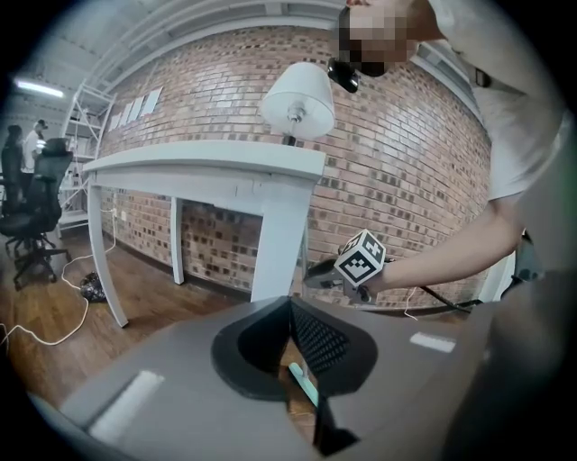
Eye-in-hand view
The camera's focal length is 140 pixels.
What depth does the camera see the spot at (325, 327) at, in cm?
That's 6.4 centimeters.

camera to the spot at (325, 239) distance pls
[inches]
Somewhere near 30.3 inches.

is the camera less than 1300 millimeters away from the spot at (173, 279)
yep

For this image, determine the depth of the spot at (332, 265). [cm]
Its depth is about 31.2 centimeters.

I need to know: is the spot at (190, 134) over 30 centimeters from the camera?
yep

